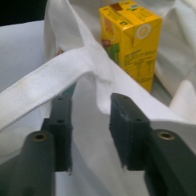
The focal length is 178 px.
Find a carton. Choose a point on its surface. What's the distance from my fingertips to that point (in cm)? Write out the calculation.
Where the fingertips would meet: pixel (89, 108), depth ≈ 11.2 cm
Carton: pixel (131, 37), depth ≈ 16.7 cm
Forward = object depth − fingertip depth = 16.7 − 11.2 = 5.5 cm
Right of the fingertips ≈ 4.4 cm
Down from the fingertips ≈ -6.4 cm
Total distance = √(forward² + right² + down²) = √(5.5² + 4.4² + (-6.4)²) = 9.5 cm
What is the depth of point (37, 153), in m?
0.060
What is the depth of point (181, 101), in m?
0.174
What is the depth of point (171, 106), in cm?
17.1
